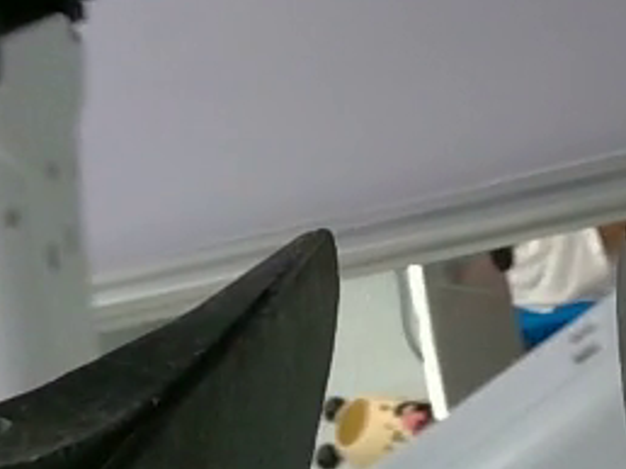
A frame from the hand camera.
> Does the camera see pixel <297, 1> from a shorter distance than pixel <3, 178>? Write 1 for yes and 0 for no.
0
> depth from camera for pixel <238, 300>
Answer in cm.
About 11.5 cm
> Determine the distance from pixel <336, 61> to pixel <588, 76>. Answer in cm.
About 15.3 cm
